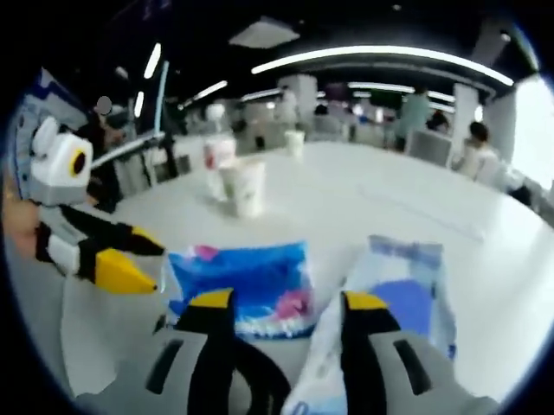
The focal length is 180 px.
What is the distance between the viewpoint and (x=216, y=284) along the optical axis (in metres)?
0.141

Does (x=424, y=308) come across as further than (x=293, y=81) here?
No

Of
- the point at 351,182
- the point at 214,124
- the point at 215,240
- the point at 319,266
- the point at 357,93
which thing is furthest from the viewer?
the point at 357,93

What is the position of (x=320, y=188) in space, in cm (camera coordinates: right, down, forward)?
(7.4, -4.6, 37.0)

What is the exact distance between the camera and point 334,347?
3.93 inches

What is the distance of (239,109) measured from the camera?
15.031 feet

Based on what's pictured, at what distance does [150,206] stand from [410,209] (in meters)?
0.537

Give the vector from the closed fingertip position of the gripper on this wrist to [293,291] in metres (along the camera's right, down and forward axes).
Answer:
(-0.004, 0.016, 0.024)

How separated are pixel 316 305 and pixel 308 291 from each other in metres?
0.016

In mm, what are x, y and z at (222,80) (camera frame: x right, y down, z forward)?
(-1751, -3666, 3990)

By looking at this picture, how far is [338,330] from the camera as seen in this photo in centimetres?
11.1

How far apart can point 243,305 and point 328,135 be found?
114.87 inches

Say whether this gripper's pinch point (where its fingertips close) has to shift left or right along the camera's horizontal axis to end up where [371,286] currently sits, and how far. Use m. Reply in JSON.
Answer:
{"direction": "right", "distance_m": 0.068}

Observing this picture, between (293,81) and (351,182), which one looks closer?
(351,182)

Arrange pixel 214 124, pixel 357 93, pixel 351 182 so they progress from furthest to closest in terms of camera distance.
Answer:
1. pixel 357 93
2. pixel 351 182
3. pixel 214 124

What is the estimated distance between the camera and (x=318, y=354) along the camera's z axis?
0.304 feet

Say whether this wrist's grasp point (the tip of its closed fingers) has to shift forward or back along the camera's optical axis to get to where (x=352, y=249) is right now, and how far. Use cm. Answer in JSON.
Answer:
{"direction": "forward", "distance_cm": 7.9}

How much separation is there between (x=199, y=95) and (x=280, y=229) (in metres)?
5.494

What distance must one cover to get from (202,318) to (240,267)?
0.069 metres

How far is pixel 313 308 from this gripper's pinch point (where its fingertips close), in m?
0.030

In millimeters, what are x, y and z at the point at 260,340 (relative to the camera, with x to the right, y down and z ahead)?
(-18, 99, 115)

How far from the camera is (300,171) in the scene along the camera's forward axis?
0.473m

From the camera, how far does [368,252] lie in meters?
0.183

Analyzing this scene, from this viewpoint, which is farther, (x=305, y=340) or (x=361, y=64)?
(x=361, y=64)

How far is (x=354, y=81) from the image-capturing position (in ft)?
13.386

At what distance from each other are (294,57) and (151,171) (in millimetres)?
4096

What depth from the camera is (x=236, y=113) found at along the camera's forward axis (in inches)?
181.96
